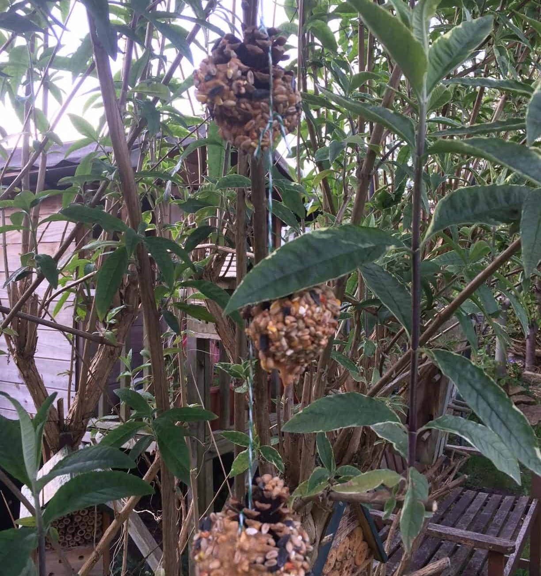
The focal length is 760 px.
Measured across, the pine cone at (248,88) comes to 7 cm.
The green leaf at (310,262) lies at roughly 41 cm from the camera.
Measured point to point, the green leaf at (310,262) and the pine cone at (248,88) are 11 cm apart.
